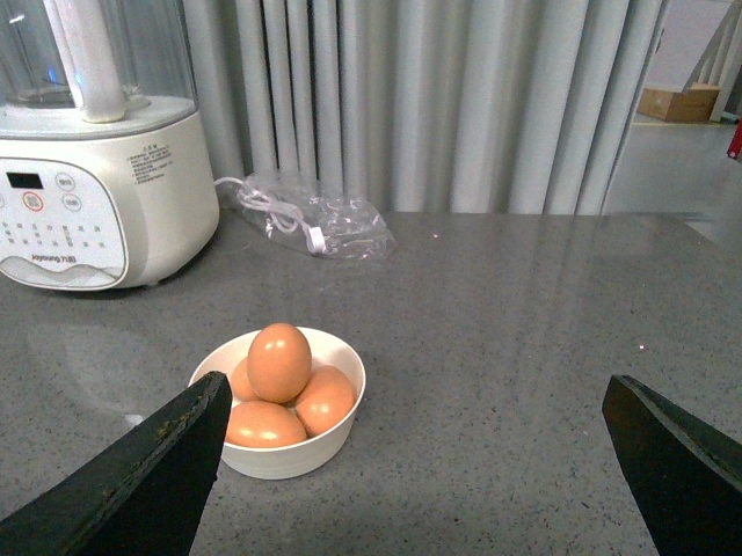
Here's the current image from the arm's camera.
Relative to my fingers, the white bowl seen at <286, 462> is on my left.
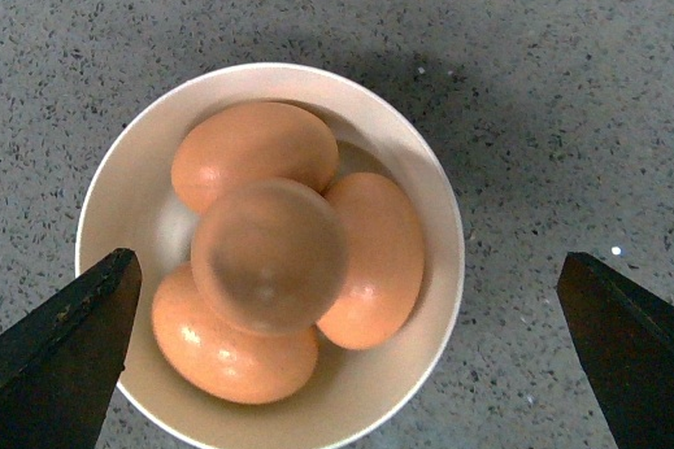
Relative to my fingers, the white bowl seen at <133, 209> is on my left.
